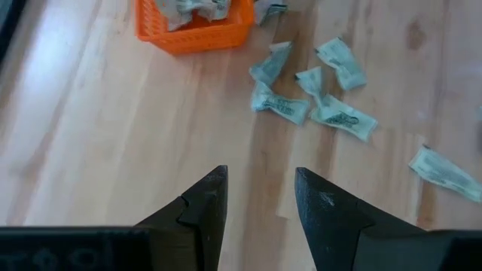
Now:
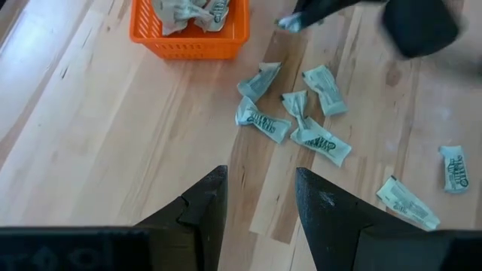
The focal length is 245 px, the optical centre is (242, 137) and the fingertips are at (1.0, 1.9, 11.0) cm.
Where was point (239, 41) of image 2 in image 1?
[246, 25]
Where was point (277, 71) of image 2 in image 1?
[288, 51]
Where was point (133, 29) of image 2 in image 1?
[139, 29]
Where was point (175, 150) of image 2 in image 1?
[195, 144]
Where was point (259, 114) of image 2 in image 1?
[275, 97]
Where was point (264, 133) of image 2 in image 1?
[282, 116]
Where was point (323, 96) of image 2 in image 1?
[340, 70]
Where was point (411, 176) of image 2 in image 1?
[446, 143]
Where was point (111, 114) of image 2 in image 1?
[130, 117]
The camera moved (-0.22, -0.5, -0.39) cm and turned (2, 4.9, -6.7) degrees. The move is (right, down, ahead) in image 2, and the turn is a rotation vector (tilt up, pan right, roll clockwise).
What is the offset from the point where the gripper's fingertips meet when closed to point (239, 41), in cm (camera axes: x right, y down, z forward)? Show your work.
Match in image 1: (246, 25)
Lens distortion: small
Without the rotation = (246, 25) rotated by (-2, -4.9, 6.7) degrees = (238, 35)
Parallax in y = 35 - 41 = -6 px, too small to triangulate
Estimated depth ≈ 23.0 cm
Right of the camera ≈ -0.3 cm
Down from the camera ≈ -9.2 cm
From the fingertips = (right, down, depth) - fingertips = (-0.3, -9.2, 23.0) - (1.0, 1.9, 11.0) = (-1.3, -11.1, 12.0) cm
If I closed now, would that point be between the fingertips? no
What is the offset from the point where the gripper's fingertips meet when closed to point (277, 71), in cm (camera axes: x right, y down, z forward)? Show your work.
Match in image 1: (288, 51)
Lens distortion: small
Without the rotation = (288, 51) rotated by (-2, -4.9, 6.7) degrees = (275, 66)
Parallax in y = 66 - 71 = -5 px, too small to triangulate
Estimated depth ≈ 27.4 cm
Right of the camera = (x - centre x) · depth / focal length = (277 - 242) · 27.4 / 245 = 3.9 cm
Down from the camera = (y - centre y) · depth / focal length = (71 - 137) · 27.4 / 245 = -7.4 cm
From the fingertips = (right, down, depth) - fingertips = (3.9, -7.4, 27.4) - (1.0, 1.9, 11.0) = (2.9, -9.3, 16.4) cm
If I closed now, would that point be between the fingertips? no
